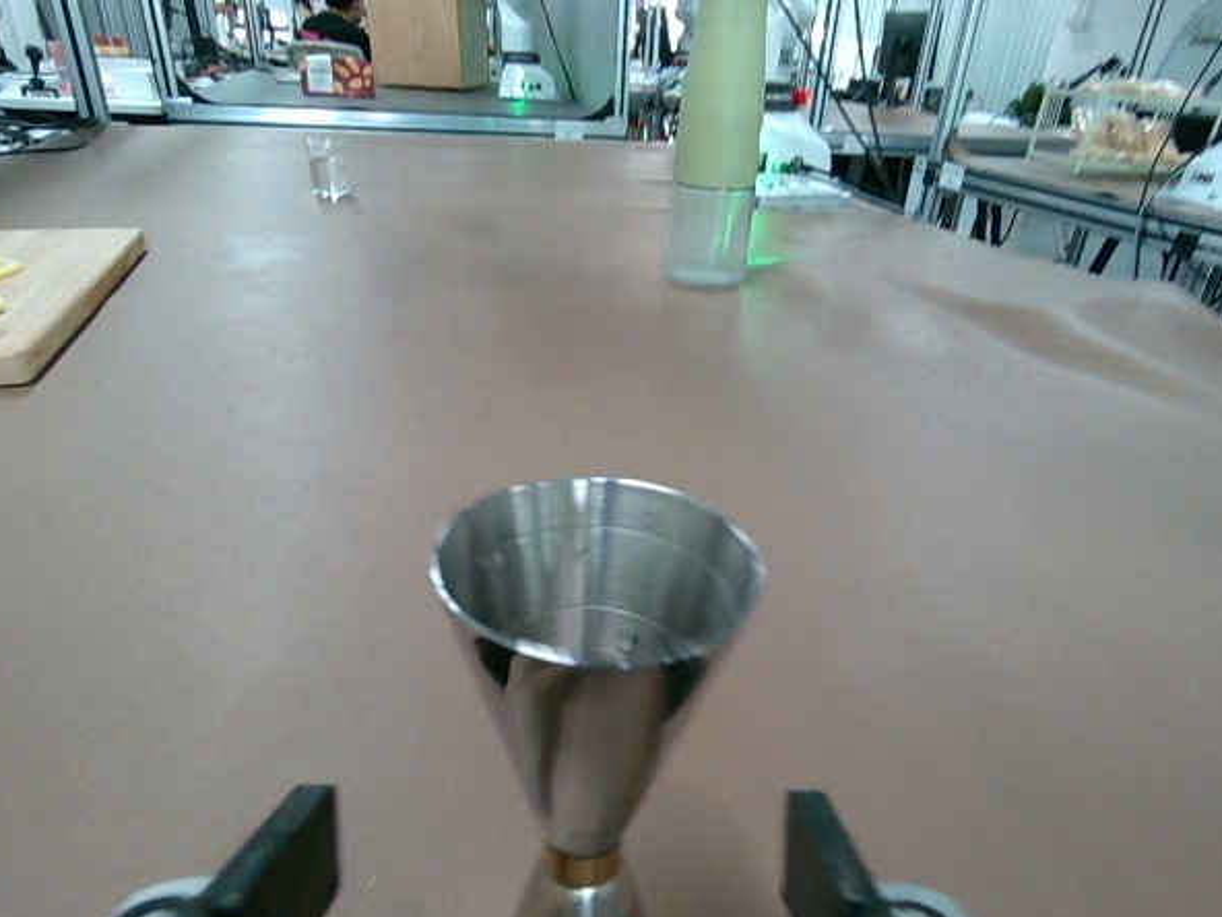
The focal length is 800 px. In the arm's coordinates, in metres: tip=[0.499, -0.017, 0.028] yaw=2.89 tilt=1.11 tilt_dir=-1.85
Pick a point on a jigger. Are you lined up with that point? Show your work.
Jigger: pixel (595, 682)
Where the gripper would land if it went straight down: (564, 807)
Offset right in the picture ≈ 0.006 m
Offset up in the picture ≈ -0.027 m (measured parallel to the ground, though from here the point appears above the landing spot)
Picture right, in the arm's axes = (cos(yaw), sin(yaw)) = (cos(2.89), sin(2.89)) = (-0.969, 0.249)
Picture up, in the arm's axes = (-sin(yaw), cos(yaw)) = (-0.249, -0.969)
Move = offset right * picture right + offset up * picture up = 0.006 * (-0.969, 0.249) + (-0.027) * (-0.249, -0.969) = (0.001, 0.028) m
Target = tip + move = (0.499, -0.017) + (0.001, 0.028) = (0.500, 0.011) m
Length of the move = sqrt(0.001^2 + 0.028^2) = 0.028 m
Lined up (within 0.02 m)? 0.028 >= 0.02, so no
